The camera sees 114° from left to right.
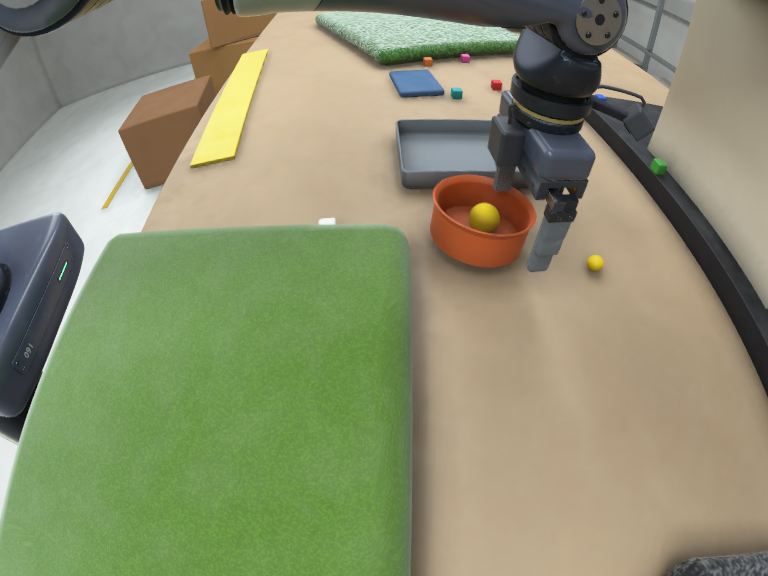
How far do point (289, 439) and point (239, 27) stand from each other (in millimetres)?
2653

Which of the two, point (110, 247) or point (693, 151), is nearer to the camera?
point (110, 247)

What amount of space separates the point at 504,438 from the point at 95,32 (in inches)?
206.62

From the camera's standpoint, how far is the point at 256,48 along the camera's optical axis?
99.5cm

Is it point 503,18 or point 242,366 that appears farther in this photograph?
point 242,366

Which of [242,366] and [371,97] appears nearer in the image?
[242,366]

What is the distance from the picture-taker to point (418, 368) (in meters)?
0.339

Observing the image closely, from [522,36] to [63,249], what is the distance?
56.7 centimetres

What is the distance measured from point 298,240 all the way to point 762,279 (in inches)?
22.16

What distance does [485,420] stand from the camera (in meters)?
0.305

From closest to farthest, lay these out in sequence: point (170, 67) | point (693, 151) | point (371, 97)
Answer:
point (693, 151) → point (371, 97) → point (170, 67)

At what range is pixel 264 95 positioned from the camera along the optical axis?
72.9 centimetres

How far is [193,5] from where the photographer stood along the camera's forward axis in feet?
9.723

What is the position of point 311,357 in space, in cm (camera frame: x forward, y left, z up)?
(28.7, 5.5, -5.3)

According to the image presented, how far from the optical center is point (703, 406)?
0.289m

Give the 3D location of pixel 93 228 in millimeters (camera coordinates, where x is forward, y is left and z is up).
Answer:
(1736, 1645, 337)

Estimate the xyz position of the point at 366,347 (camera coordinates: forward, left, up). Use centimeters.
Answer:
(29.1, 1.3, -4.5)

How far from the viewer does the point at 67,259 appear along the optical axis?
1.276ft

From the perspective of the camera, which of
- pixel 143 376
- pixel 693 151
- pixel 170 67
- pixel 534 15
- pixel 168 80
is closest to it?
pixel 534 15

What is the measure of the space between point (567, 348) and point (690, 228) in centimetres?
29.5

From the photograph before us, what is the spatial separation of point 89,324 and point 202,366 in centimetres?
15.5

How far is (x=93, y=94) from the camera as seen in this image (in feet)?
11.290

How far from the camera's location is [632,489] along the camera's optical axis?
0.253 m
